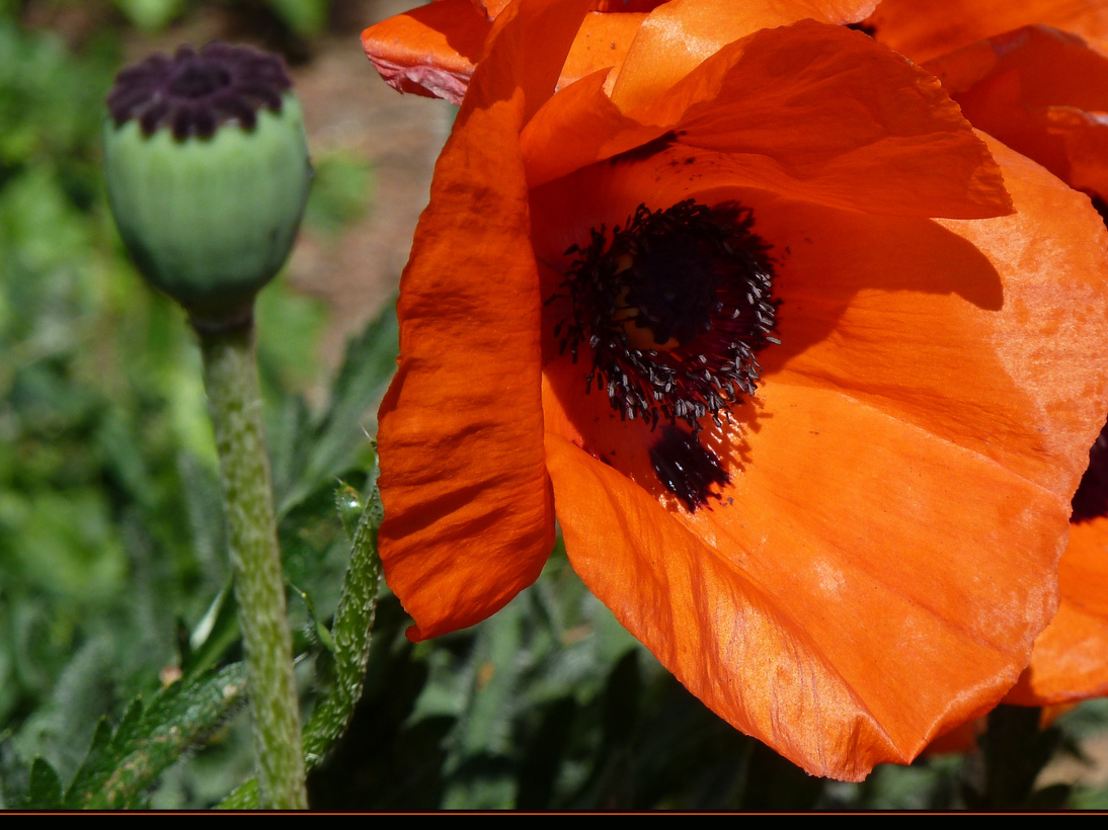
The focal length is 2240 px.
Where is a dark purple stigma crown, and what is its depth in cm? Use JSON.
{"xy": [199, 89], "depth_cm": 26.4}
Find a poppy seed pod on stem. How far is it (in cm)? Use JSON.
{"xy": [212, 265], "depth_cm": 26.4}
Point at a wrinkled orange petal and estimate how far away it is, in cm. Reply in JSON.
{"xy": [476, 333], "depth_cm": 27.0}
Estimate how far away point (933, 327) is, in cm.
31.5
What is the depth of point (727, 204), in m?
0.336
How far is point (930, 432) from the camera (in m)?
0.316
